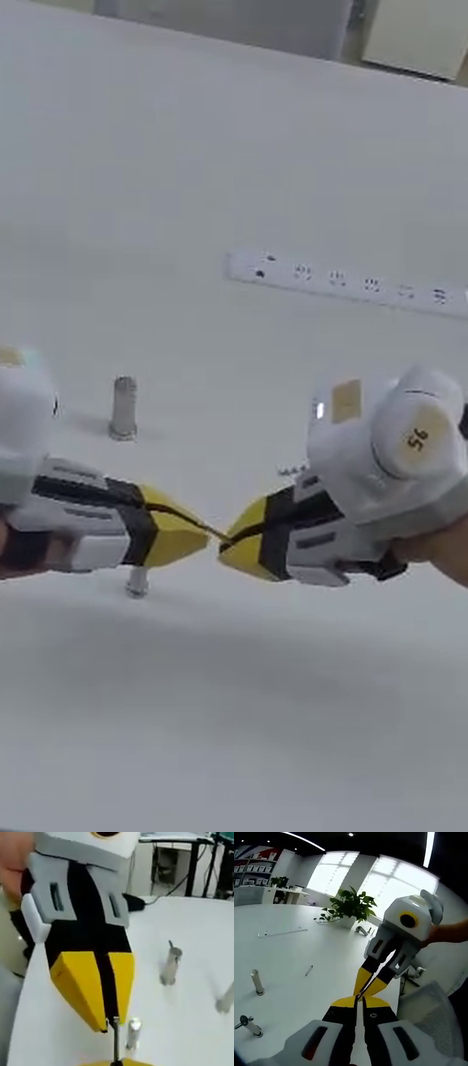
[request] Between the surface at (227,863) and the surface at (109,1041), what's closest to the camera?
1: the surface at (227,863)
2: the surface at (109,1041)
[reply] 2
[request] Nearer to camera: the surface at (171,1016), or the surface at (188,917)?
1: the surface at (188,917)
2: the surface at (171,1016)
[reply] 2
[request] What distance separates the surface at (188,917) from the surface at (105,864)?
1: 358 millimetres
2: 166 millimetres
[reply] 1
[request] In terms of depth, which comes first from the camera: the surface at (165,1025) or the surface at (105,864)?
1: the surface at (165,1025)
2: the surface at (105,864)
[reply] 2
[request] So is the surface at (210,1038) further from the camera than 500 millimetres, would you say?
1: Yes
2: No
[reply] 2
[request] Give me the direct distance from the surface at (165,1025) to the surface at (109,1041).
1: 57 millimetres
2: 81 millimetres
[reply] 2
